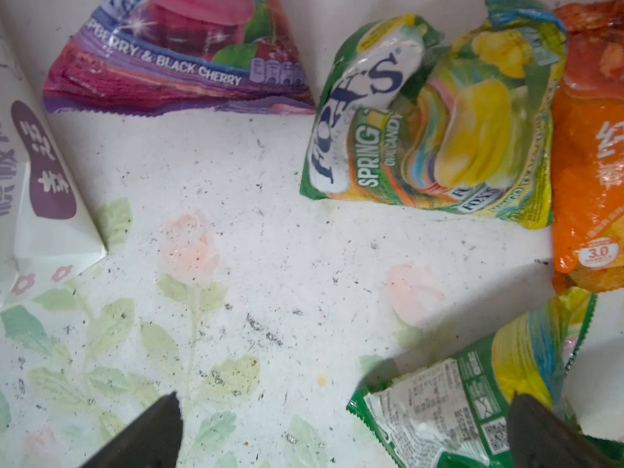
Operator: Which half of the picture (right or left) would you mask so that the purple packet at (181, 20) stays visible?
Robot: Right
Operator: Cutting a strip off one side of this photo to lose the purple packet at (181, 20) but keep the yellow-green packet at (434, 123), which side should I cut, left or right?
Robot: Left
